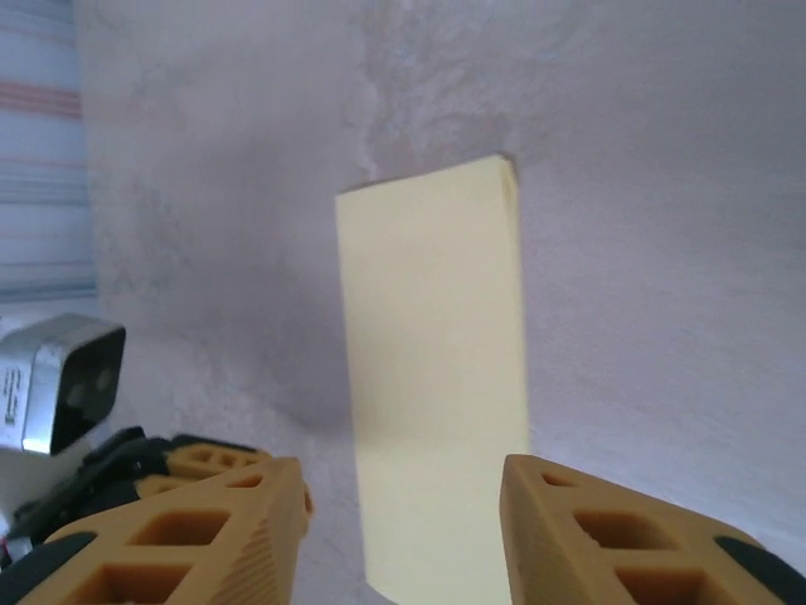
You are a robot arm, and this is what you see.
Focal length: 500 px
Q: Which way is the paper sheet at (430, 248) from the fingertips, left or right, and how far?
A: Right: 1.0 cm.
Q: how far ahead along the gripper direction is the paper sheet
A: About 12.7 cm.
